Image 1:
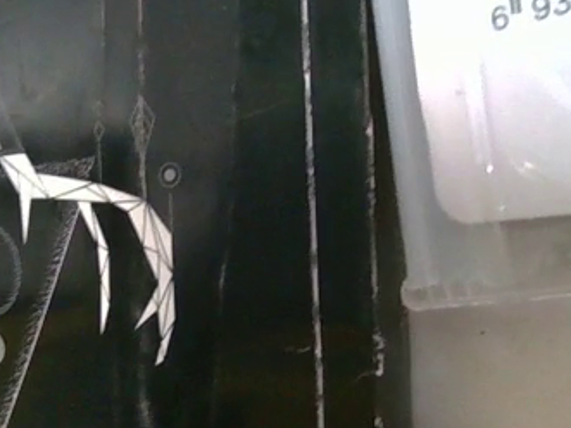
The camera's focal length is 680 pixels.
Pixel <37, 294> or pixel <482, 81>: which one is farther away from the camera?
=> Probably pixel <37, 294>.
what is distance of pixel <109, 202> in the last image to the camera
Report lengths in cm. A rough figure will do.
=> 10 centimeters.
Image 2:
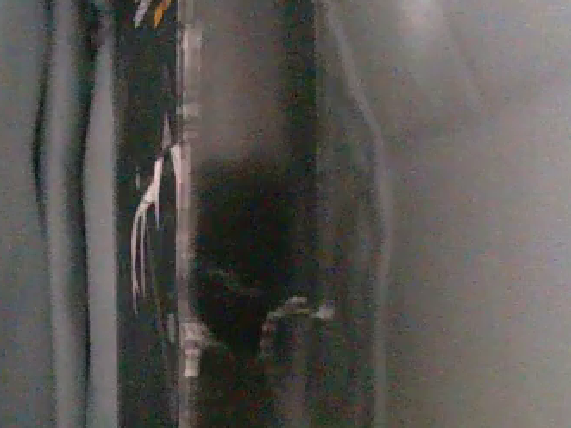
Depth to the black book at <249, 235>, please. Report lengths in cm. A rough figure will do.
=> The black book at <249, 235> sits about 6 centimeters away.
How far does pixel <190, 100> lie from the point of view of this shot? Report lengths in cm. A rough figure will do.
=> It's about 6 centimeters away.
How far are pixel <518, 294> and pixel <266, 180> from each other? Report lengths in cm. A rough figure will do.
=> It comes to 9 centimeters.
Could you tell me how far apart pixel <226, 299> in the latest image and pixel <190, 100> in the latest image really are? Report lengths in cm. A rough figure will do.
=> ~2 centimeters
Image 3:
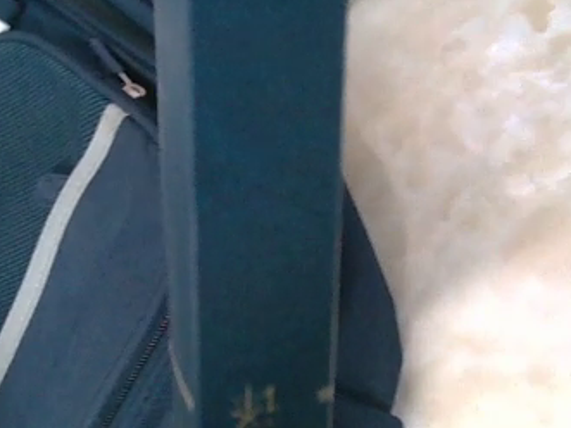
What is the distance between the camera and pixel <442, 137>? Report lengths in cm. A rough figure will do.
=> Roughly 27 centimeters from the viewpoint.
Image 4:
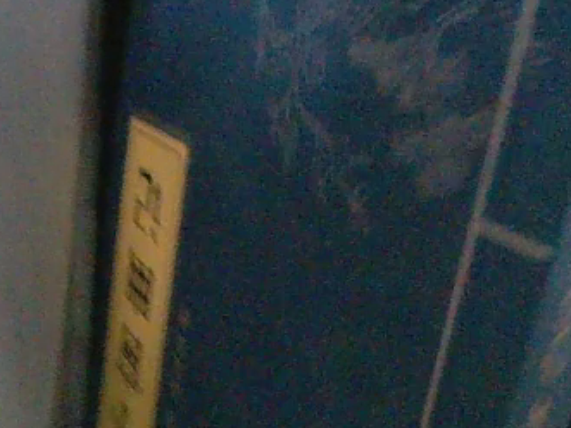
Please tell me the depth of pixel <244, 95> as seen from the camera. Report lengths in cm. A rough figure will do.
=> Maybe 8 centimeters.
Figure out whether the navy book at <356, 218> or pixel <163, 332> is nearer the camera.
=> The navy book at <356, 218> is the nearer one.
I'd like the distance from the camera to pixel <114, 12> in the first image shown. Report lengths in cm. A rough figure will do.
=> Depth: 10 centimeters.
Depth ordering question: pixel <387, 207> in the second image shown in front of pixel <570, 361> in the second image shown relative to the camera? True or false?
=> False
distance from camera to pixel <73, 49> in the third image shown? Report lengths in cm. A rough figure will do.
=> Close to 27 centimeters.
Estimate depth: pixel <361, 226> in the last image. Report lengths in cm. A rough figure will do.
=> Somewhere near 7 centimeters.
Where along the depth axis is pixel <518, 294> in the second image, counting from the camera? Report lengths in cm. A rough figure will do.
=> The camera is 14 centimeters from pixel <518, 294> in the second image.
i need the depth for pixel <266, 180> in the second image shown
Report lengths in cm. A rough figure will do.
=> Approximately 6 centimeters.
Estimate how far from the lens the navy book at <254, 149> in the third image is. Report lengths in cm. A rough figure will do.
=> I'd say 4 centimeters.
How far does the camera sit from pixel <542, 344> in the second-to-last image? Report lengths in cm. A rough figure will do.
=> I'd say 24 centimeters.
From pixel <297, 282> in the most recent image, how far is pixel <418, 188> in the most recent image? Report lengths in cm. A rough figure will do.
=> roughly 2 centimeters
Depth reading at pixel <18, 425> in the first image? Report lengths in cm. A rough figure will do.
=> Estimated at 12 centimeters.
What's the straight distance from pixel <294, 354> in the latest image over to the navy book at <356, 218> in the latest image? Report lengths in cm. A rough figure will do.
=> About 2 centimeters.
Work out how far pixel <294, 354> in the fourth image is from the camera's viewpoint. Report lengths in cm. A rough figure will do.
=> Maybe 8 centimeters.
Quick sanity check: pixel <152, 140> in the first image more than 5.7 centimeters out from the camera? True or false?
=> True
